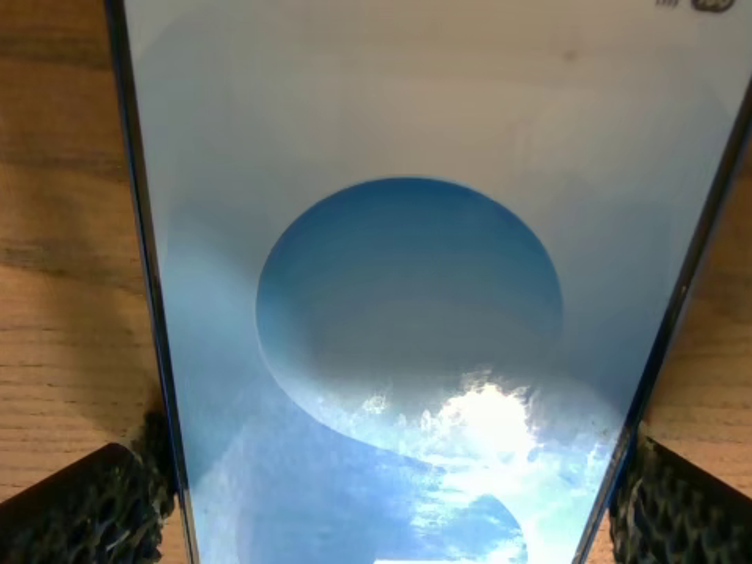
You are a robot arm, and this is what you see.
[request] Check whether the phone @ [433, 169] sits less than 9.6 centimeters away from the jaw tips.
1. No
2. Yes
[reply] 2
